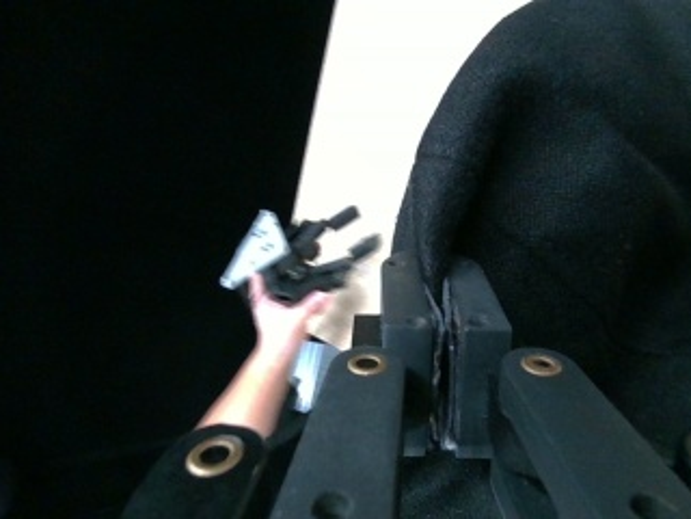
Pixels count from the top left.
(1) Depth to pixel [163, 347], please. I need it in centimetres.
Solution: Around 134 centimetres.
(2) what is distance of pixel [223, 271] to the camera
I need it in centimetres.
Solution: Around 136 centimetres.
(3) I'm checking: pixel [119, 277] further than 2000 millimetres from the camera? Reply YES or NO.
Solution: NO.
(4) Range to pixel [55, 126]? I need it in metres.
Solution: Around 1.06 metres.
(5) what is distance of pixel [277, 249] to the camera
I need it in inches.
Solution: Around 20 inches.
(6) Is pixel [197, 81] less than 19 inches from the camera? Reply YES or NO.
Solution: NO.
